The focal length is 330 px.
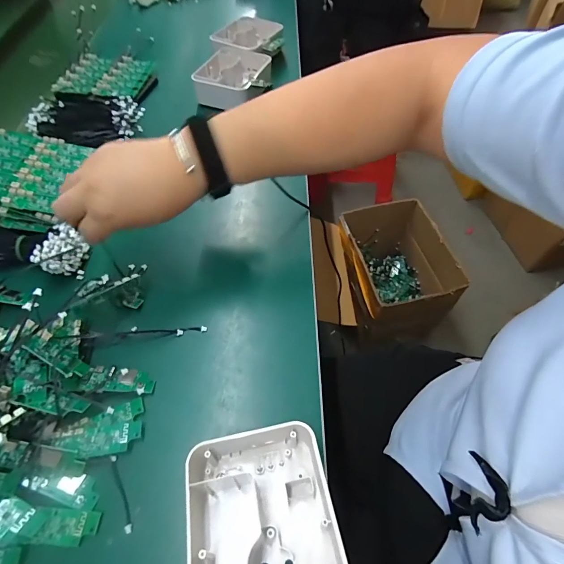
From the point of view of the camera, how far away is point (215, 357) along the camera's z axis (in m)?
0.335

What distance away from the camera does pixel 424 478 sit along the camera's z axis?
1.117 ft

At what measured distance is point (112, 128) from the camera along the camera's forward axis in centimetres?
50.6

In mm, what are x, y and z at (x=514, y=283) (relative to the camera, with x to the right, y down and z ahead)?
(852, 6, 1227)

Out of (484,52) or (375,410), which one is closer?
(484,52)

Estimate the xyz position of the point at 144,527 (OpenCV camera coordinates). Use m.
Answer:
(-0.107, 0.191, 0.261)

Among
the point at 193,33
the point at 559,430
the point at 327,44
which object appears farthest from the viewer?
the point at 327,44

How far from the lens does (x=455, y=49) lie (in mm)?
265

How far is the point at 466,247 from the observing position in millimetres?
1237

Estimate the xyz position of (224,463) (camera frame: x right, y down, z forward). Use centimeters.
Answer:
(-4.8, 15.0, 27.7)

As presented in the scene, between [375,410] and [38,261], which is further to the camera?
[375,410]

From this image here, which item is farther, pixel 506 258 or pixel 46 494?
pixel 506 258

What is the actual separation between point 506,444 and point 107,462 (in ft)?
1.025

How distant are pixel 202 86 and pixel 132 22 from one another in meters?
0.476

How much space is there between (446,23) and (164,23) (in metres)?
1.946

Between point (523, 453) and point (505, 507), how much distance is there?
0.036 meters

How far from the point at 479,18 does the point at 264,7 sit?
1.899 meters

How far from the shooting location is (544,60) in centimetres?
21.2

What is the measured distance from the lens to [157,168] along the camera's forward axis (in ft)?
0.941

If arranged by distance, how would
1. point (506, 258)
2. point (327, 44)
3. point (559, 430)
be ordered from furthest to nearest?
point (506, 258) → point (327, 44) → point (559, 430)

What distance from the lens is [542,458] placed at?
0.211 metres

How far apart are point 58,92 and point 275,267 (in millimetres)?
487

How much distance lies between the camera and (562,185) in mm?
223
